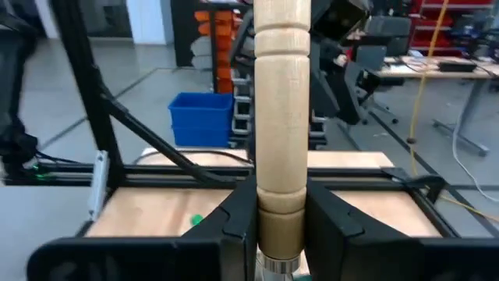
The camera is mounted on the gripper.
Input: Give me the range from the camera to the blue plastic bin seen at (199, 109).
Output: The blue plastic bin seen at (199, 109) sits about 2.146 metres away.
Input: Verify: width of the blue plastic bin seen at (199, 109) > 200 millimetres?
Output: Yep
